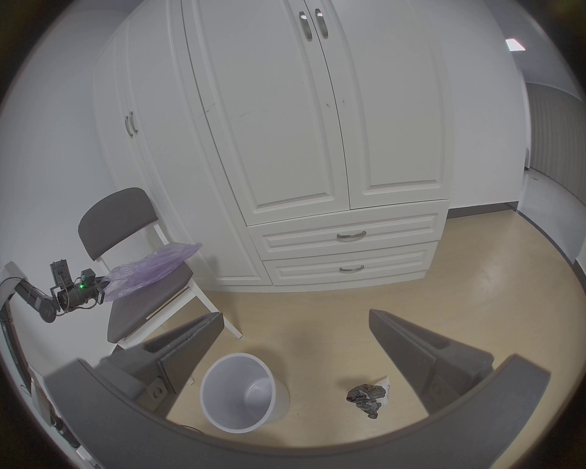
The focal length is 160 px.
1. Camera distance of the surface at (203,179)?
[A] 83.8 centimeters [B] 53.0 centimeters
B
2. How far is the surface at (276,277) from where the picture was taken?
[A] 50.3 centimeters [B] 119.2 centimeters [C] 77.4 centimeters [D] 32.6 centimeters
C
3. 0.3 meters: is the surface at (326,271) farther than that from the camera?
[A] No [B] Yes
B
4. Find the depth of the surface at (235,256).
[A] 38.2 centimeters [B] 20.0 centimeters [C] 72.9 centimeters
C
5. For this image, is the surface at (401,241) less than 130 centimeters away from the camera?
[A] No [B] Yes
B
